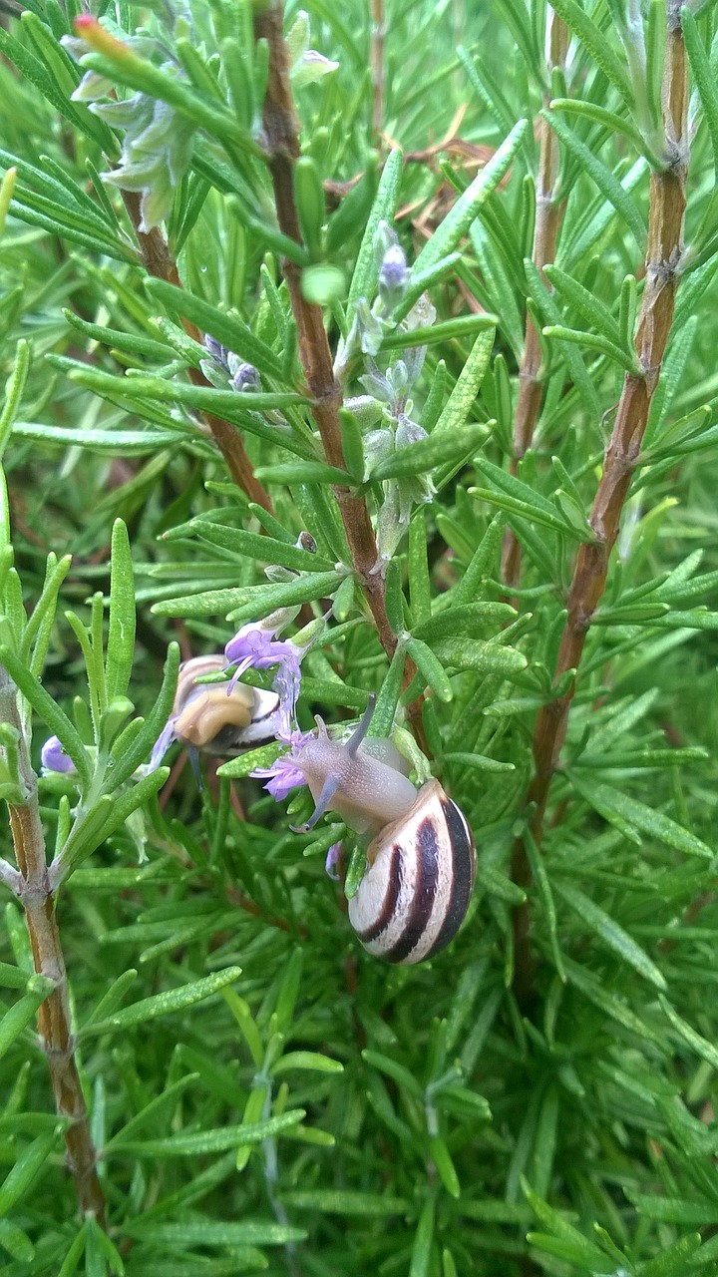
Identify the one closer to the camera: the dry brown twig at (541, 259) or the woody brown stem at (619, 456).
That would be the woody brown stem.
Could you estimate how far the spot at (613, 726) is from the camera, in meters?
About 0.186 meters from the camera.
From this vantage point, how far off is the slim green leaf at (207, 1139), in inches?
It's roughly 5.7 inches from the lens.
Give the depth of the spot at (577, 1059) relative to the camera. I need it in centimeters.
Maybe 18.5 centimeters.
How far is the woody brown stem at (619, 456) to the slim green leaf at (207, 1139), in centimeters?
approx 10.7 centimeters
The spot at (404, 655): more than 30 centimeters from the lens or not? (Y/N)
N.
